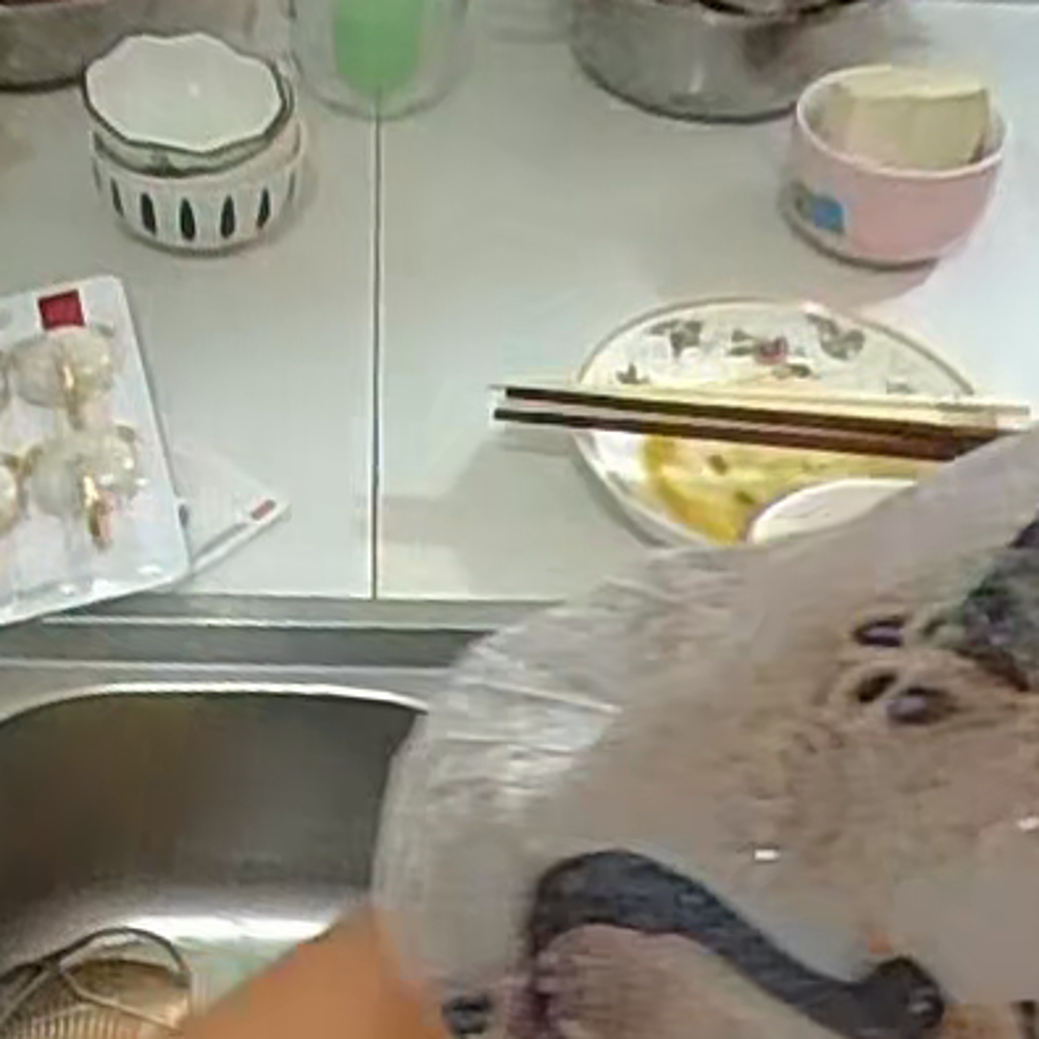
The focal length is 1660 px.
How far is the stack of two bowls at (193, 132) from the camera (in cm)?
85.3
